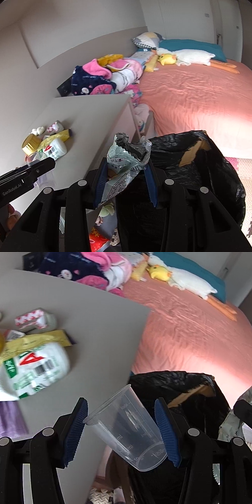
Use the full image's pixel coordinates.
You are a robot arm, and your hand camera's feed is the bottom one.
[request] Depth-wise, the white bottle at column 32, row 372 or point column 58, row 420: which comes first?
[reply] point column 58, row 420
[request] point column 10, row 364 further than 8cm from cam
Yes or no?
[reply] Yes
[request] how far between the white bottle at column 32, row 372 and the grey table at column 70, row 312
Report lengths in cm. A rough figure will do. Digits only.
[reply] 18
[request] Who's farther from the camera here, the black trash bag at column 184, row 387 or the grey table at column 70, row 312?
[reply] black trash bag
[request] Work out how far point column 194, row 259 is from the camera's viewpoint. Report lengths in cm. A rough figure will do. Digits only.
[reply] 193
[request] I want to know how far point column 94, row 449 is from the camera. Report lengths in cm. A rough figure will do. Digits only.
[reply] 19
